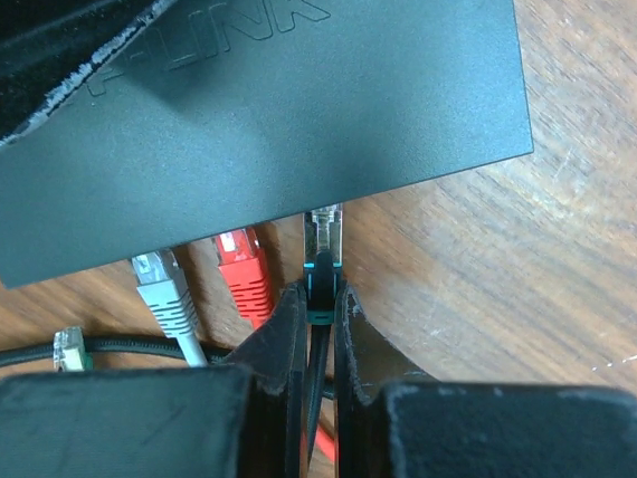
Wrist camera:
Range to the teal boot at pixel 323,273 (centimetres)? approx. 13.4 centimetres
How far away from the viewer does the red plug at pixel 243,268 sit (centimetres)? approx. 13.9 centimetres
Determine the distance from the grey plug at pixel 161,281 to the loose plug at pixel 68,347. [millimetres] approx. 51 millimetres
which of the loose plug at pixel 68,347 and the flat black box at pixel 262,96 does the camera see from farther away the loose plug
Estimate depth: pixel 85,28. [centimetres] approx. 7.5 centimetres
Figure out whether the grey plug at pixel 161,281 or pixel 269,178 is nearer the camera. pixel 269,178
